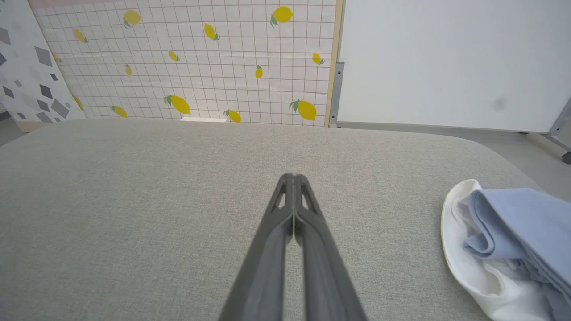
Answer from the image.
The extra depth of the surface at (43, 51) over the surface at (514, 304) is 750 mm.
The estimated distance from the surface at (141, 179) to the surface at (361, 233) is 309 mm.
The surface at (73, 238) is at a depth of 241 mm.
